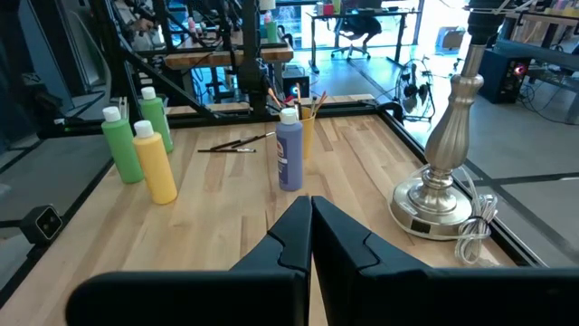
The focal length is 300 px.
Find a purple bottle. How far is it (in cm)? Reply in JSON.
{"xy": [288, 128], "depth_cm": 52.7}
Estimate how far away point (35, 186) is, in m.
2.076
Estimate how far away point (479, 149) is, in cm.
231.8
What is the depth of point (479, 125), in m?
2.688
